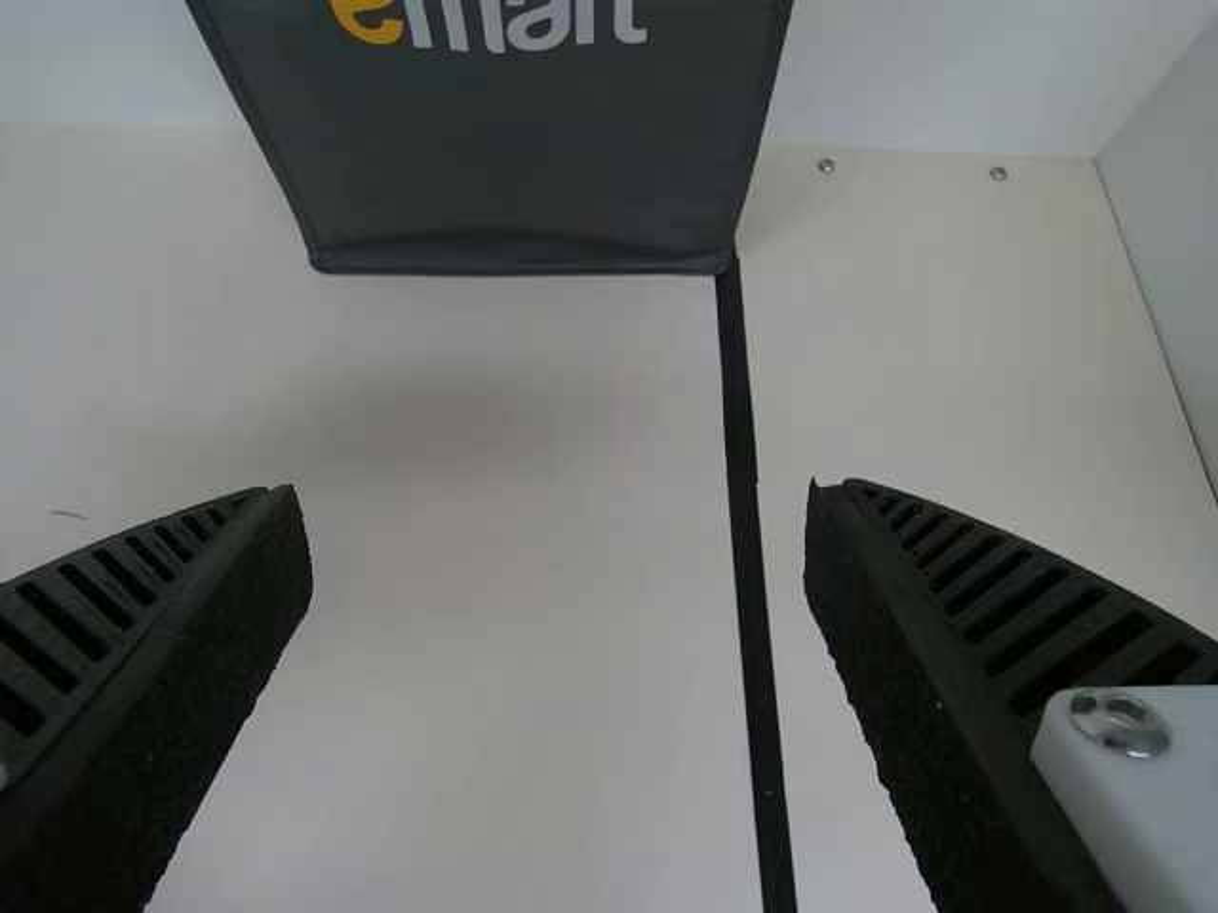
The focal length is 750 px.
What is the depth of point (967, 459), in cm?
48.8
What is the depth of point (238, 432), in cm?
47.0
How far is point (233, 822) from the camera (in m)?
0.38
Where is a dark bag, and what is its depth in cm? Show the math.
Pixel: (488, 137)
Edges: (257, 136), (758, 136)
Span in pixels = 758 - 257 = 501 px
Actual span ≈ 28.8 cm
Depth = focal length · actual span / span in pixels = 750 · 28.8 / 501 = 43.1 cm
